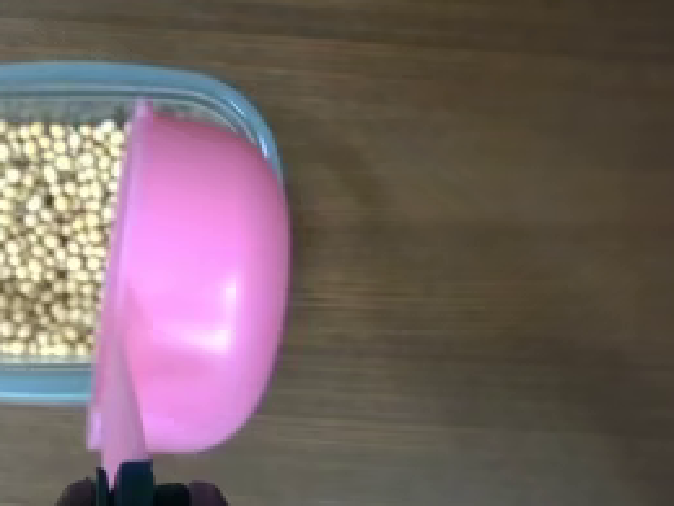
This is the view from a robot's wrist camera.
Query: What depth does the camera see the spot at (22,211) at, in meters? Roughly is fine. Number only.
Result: 0.32
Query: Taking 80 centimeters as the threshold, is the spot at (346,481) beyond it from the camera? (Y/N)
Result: N.
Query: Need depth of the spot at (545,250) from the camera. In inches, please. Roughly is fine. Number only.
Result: 16
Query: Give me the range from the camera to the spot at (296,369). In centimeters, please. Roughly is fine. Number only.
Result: 38
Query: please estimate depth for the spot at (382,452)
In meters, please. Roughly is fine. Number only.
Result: 0.38
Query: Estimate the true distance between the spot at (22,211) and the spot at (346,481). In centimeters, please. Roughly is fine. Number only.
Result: 18
